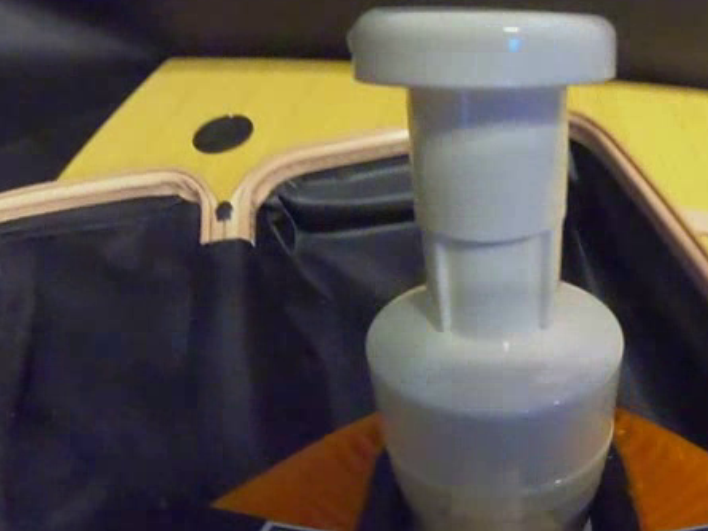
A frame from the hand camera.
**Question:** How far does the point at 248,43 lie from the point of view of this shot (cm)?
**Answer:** 43.9 cm

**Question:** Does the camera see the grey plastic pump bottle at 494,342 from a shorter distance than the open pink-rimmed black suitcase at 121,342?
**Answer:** yes

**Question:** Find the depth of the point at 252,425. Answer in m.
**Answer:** 0.213 m

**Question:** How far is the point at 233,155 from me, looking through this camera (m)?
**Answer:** 0.431 m

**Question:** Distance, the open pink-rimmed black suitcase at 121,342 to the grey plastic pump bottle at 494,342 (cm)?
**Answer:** 23.5 cm

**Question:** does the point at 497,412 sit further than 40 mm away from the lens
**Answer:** yes

